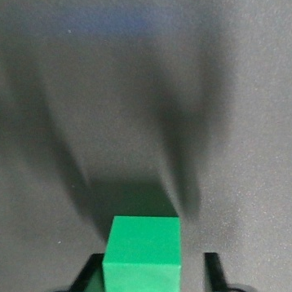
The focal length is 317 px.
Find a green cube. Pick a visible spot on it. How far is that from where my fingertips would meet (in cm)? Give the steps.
Where the fingertips would meet: at (155, 283), depth: about 16.4 cm
Green cube: at (144, 265), depth: about 13.8 cm
Forward = object depth - fingertip depth = 13.8 - 16.4 = -2.6 cm
Right of the fingertips: about -0.3 cm
Down from the fingertips: about -1.8 cm
Distance = sqrt(forward^2 + right^2 + down^2) = sqrt((-2.6)^2 + (-0.3)^2 + (-1.8)^2) = 3.2 cm
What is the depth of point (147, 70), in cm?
12.7
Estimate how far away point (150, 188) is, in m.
0.154
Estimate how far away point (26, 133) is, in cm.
14.0
